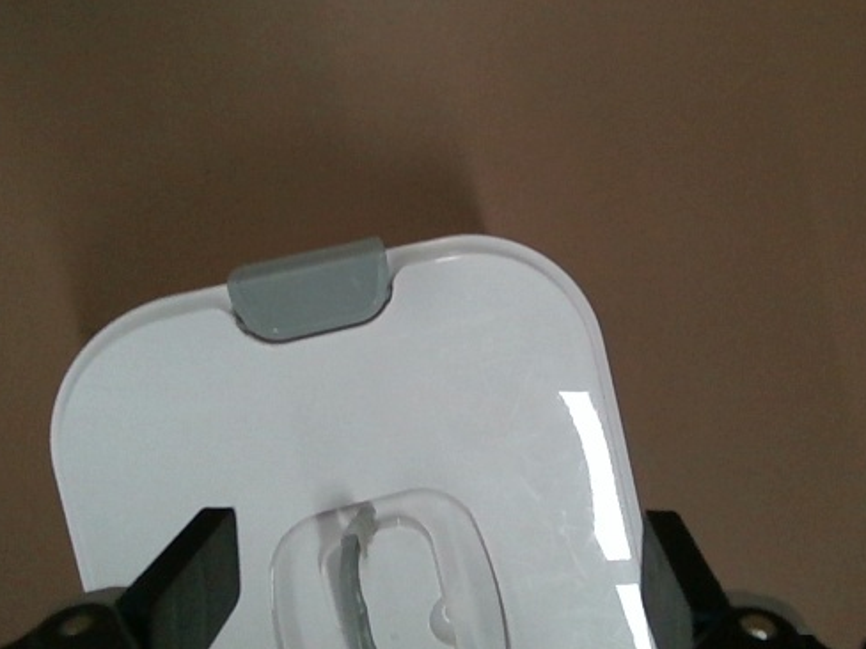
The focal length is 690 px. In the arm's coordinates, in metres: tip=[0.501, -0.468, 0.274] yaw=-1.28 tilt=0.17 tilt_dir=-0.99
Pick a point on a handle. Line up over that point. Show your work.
Handle: at (364, 621)
Going straight down, the gripper lands at: (408, 424)
Gap right in the image ≈ -0.020 m
Gap up in the image ≈ -0.085 m
Image right, in the arm's axes = (cos(yaw), sin(yaw)) = (cos(-1.28), sin(-1.28)) = (0.287, -0.958)
Image up, in the arm's axes = (-sin(yaw), cos(yaw)) = (0.958, 0.287)
Move = gap right × image right + gap up × image up = -0.020 × (0.287, -0.958) + (-0.085) × (0.958, 0.287) = (-0.087, -0.005) m
Target = tip + move = (0.501, -0.468) + (-0.087, -0.005) = (0.414, -0.473) m
Distance to move = √((-0.087)² + (-0.005)²) = 0.087 m
Lined up already (within 0.02 m)? 0.087 ≥ 0.02, so no
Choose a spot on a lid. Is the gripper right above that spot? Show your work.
Lid: at (442, 367)
Going straight down, the gripper lands at: (408, 424)
Gap right in the image ≈ 0.015 m
Gap up in the image ≈ 0.024 m
Image right, in the arm's axes = (cos(yaw), sin(yaw)) = (cos(-1.28), sin(-1.28)) = (0.287, -0.958)
Image up, in the arm's axes = (-sin(yaw), cos(yaw)) = (0.958, 0.287)
Move = gap right × image right + gap up × image up = 0.015 × (0.287, -0.958) + 0.024 × (0.958, 0.287) = (0.027, -0.007) m
Target = tip + move = (0.501, -0.468) + (0.027, -0.007) = (0.528, -0.475) m
Distance to move = √(0.027² + (-0.007)²) = 0.028 m
Lined up (within 0.02 m)? 0.028 ≥ 0.02, so no
